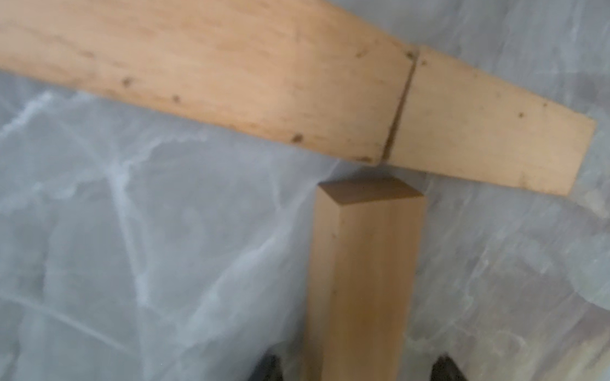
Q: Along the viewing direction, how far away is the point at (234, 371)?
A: 10.0 cm
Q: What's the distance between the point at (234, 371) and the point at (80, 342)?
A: 3.6 cm
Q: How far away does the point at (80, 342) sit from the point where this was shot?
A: 8.2 cm
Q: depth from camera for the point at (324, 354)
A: 9.2 cm
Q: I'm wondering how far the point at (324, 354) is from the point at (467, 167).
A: 5.5 cm
